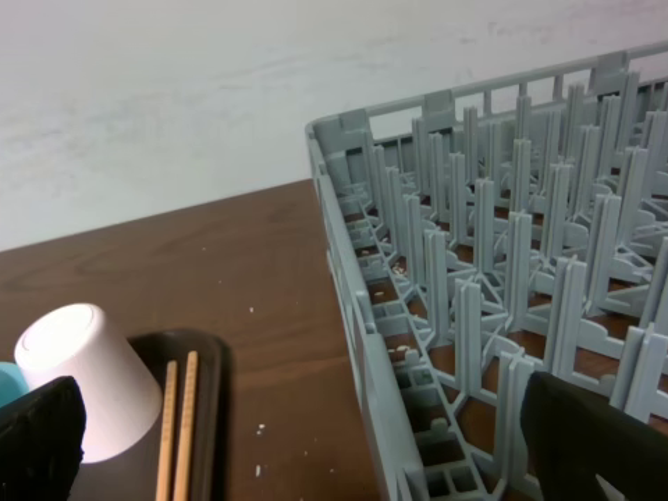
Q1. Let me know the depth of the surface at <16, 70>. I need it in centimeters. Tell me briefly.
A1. Estimated at 48.5 cm.

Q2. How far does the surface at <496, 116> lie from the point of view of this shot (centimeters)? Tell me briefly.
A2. Estimated at 45.9 cm.

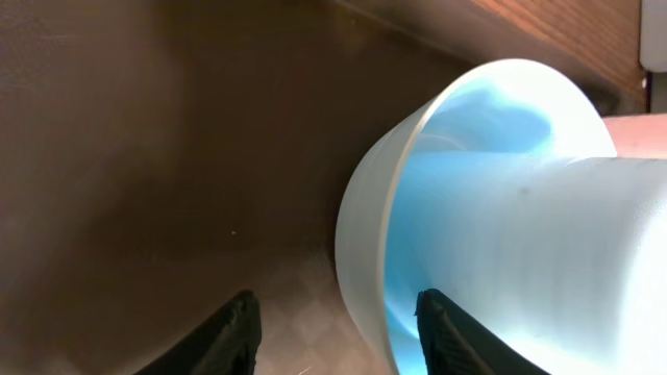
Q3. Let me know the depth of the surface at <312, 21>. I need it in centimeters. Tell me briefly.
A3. Estimated at 12.3 cm.

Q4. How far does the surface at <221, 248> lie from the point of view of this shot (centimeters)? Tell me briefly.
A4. Estimated at 10.8 cm.

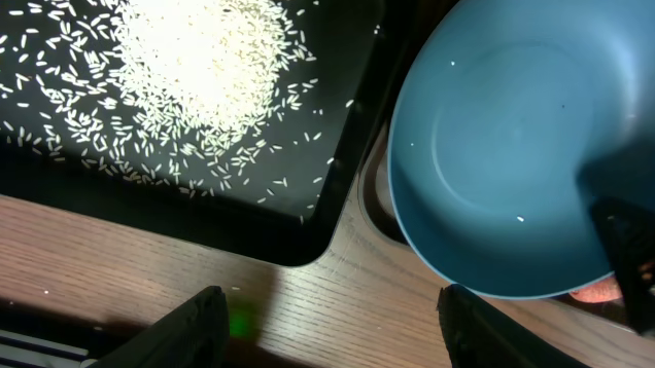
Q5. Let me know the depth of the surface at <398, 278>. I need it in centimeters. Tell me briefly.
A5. Estimated at 26.5 cm.

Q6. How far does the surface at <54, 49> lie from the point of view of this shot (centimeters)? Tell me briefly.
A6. Estimated at 20.0 cm.

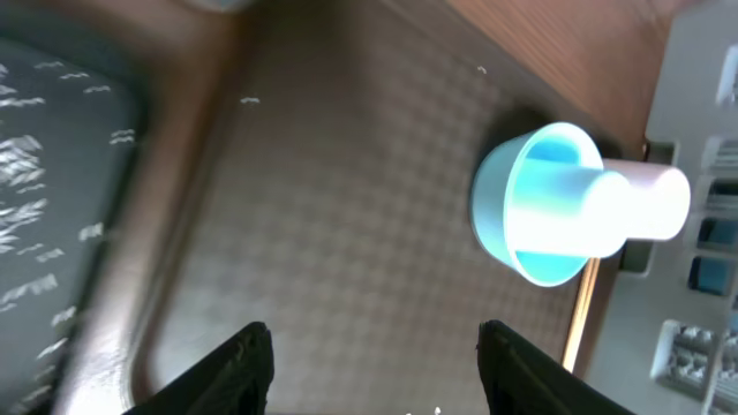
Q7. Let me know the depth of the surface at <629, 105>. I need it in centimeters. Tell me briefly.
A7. Estimated at 40.1 cm.

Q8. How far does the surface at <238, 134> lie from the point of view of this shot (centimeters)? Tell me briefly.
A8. Estimated at 20.3 cm.

